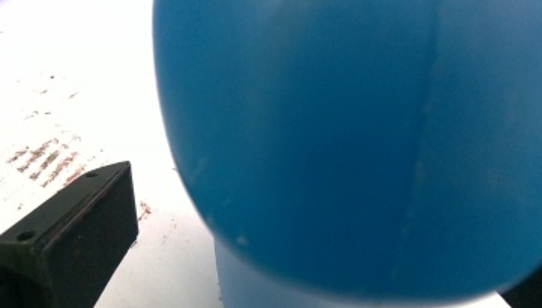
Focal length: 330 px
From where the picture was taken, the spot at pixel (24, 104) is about 23.4 centimetres away.
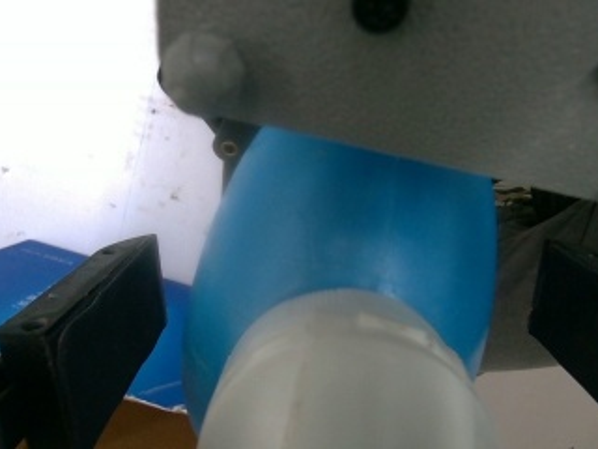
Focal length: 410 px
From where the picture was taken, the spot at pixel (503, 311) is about 45.6 centimetres away.
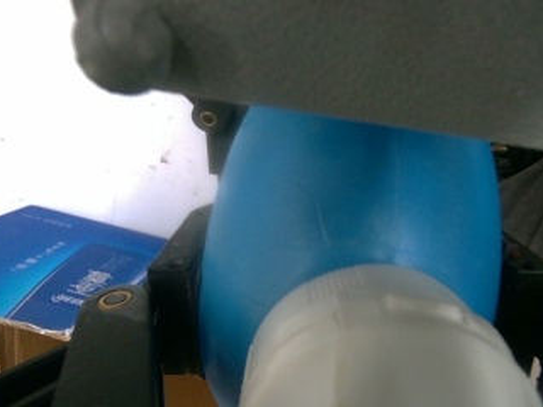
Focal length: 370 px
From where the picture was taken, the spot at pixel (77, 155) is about 36.5 centimetres away.
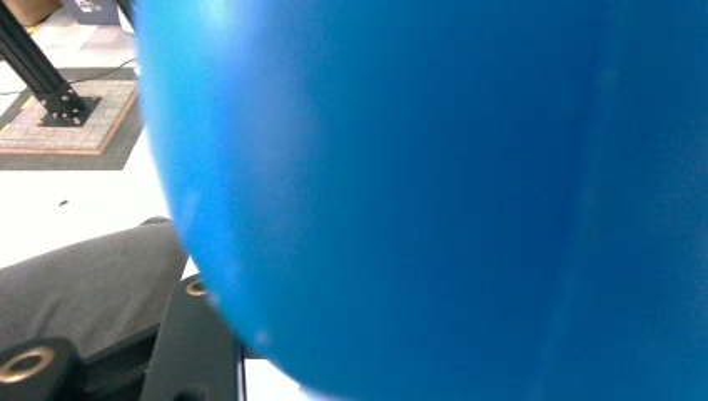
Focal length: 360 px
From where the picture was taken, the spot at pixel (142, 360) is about 7.3 centimetres away.
